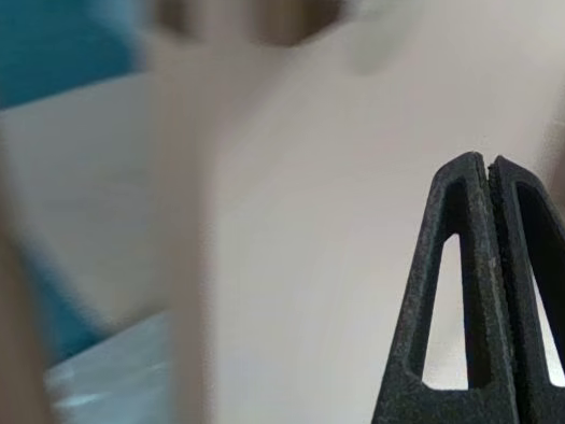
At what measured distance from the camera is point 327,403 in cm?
76.5

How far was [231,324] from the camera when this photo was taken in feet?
1.700

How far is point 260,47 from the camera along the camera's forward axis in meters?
0.379

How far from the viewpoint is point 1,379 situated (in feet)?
2.333

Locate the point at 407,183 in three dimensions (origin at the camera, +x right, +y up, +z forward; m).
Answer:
(0.119, 0.027, 0.660)

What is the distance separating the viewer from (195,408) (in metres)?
0.548

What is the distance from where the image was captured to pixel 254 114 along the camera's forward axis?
1.346 feet

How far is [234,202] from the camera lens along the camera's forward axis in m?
0.442

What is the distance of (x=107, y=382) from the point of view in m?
1.341

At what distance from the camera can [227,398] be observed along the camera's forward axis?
57.0cm

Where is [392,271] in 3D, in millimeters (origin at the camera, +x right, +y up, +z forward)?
(118, -63, 743)

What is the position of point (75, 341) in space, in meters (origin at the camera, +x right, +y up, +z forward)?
(-0.378, -0.244, 1.425)
